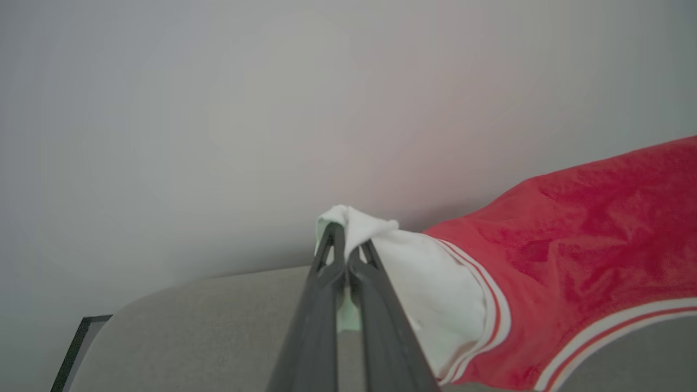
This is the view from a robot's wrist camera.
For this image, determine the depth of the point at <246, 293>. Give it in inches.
13.3in
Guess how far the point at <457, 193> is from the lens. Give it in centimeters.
40.2cm
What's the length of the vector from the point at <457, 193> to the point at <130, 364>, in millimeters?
469mm
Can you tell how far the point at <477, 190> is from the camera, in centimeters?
40.2cm
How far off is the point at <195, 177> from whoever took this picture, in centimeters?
32.9cm
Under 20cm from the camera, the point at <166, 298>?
no
